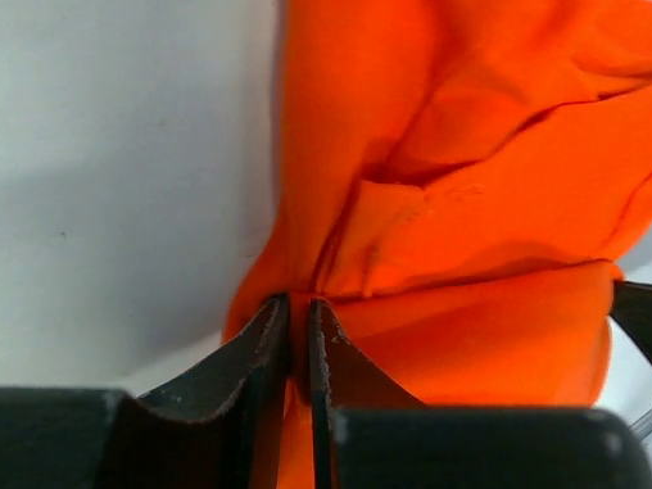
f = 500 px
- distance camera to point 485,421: 0.033 m
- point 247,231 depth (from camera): 0.133 m
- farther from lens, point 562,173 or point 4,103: point 562,173
